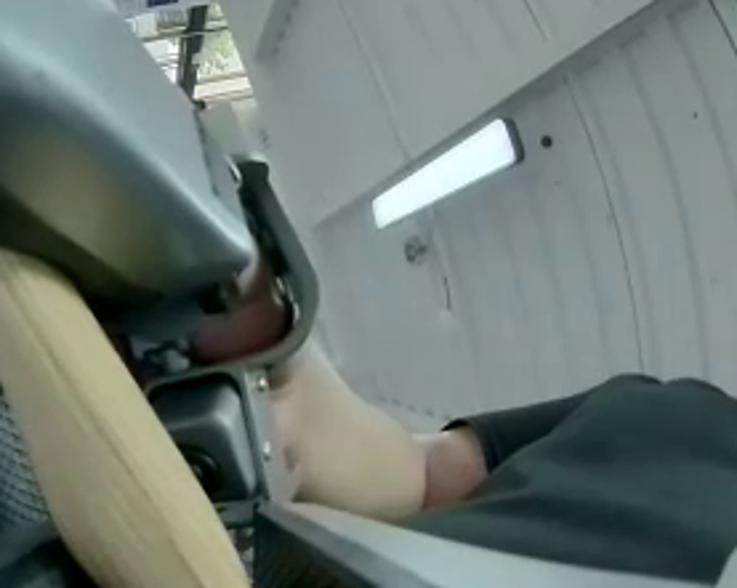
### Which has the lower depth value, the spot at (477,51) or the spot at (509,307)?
The spot at (477,51)

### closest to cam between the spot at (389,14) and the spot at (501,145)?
The spot at (501,145)

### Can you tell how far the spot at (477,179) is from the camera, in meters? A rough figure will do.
Around 1.9 m

